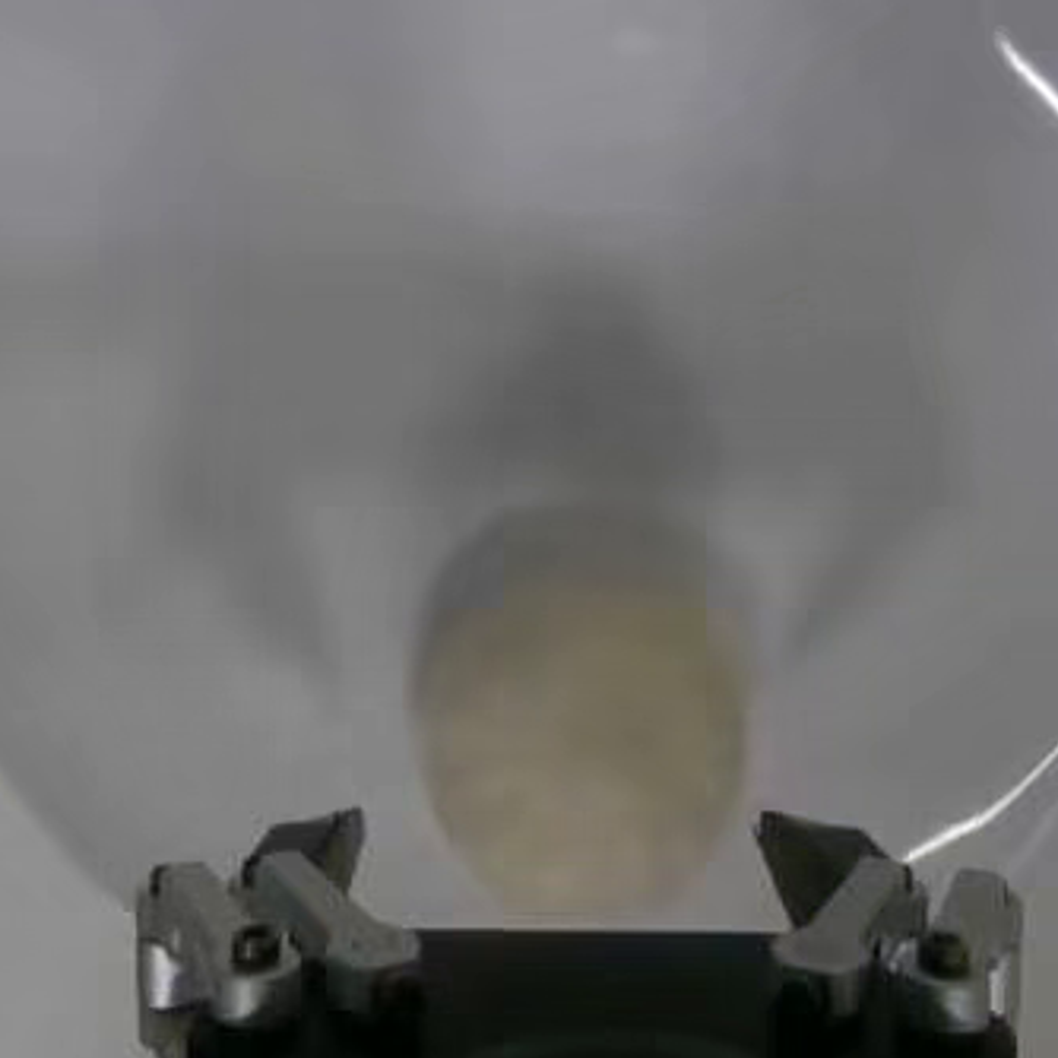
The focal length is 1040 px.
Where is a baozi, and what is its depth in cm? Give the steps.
Pixel: (578, 711)
Edges: (413, 711), (745, 711)
Size in pixels = 745 - 413 = 332 px
Actual size ≈ 8.8 cm
Depth = focal length × actual size / size in pixels = 1040 × 8.8 / 332 = 27.6 cm
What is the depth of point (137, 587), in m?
0.251
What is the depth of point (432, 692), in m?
0.264
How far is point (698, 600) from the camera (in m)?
0.271
